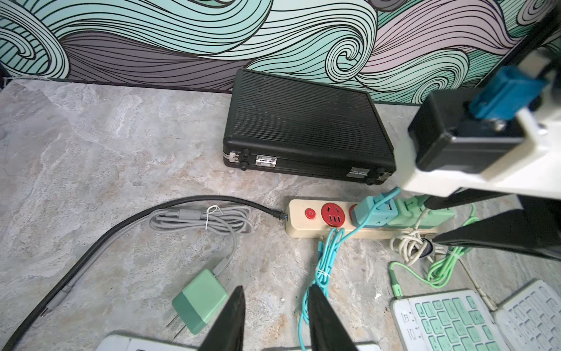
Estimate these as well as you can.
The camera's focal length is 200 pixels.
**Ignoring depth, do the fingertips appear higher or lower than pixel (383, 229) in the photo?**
lower

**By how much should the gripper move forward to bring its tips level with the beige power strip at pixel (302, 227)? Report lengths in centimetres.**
15.4 centimetres

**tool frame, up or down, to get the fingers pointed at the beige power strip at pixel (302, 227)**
down

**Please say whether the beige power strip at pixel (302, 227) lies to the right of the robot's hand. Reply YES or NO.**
YES

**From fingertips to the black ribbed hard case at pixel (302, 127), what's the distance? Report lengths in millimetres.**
277 millimetres

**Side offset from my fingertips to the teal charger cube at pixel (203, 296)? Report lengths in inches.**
3.1 inches left

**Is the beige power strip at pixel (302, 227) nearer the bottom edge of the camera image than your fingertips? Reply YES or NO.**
NO

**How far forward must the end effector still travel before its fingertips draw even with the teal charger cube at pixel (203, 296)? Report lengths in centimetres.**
7.4 centimetres

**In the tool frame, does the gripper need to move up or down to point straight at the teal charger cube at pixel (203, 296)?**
down

